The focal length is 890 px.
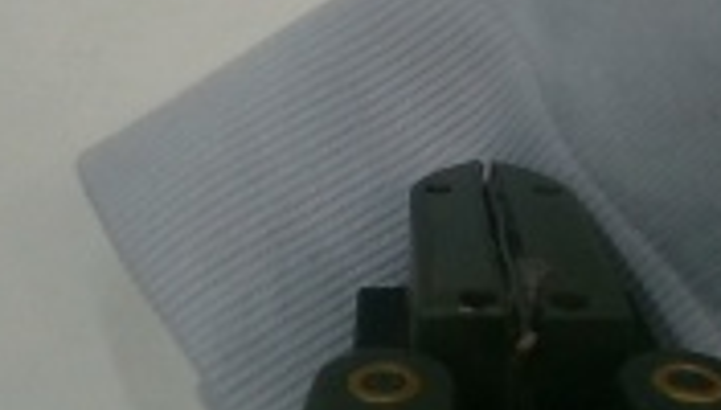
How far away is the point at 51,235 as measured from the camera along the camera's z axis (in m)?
0.14

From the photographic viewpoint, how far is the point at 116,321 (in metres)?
0.13

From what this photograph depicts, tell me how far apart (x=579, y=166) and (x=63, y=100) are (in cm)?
9.1

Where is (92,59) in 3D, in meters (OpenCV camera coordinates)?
(-0.045, -0.024, 0.151)

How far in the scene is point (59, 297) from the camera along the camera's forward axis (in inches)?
5.36

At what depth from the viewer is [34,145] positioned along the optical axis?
0.15 metres

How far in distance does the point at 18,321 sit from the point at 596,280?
0.303 feet

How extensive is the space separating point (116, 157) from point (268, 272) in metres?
0.03

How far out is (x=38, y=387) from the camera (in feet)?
0.43

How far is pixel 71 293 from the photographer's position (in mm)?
136

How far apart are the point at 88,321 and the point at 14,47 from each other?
0.173 feet

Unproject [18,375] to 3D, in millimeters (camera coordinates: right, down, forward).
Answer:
(-50, 25, 133)

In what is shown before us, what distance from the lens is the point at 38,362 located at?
13.3cm

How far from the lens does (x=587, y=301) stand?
77 mm

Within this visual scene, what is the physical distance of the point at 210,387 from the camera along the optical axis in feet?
0.33

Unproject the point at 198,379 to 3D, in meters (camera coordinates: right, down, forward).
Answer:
(-0.020, 0.021, 0.109)
